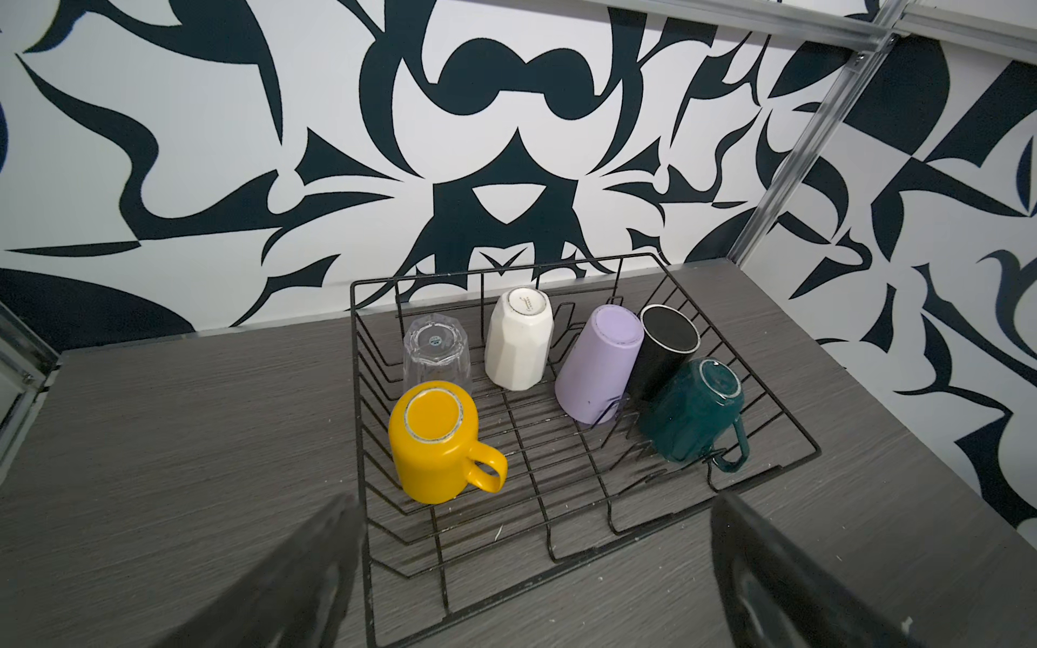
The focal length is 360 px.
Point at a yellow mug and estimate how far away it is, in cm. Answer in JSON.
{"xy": [433, 422], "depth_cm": 31.6}
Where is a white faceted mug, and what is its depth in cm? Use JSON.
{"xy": [524, 318], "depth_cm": 40.1}
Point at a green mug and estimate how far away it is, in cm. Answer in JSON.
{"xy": [697, 406], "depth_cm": 38.5}
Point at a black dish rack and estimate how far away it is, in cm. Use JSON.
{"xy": [592, 491], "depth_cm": 42.6}
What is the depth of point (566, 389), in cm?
44.8
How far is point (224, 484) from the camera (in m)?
0.359
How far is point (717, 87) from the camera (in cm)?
58.1
